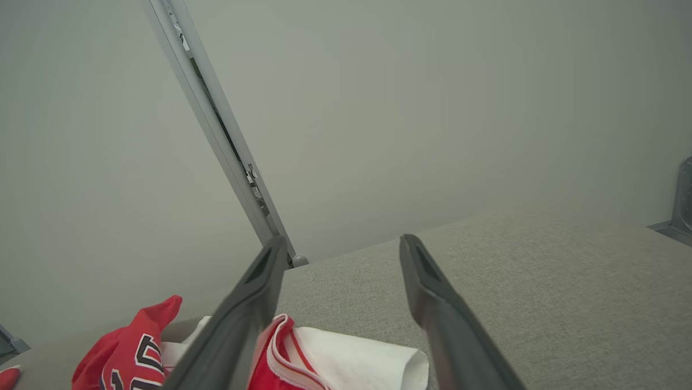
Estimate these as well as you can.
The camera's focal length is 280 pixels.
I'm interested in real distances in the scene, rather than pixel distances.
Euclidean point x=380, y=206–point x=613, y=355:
51.0 cm.
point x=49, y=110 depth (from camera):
58.2 cm.
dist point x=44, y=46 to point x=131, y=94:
19.0 cm.
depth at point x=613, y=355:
17.3 cm.
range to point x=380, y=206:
66.7 cm.
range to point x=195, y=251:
69.8 cm.
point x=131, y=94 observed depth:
57.9 cm.
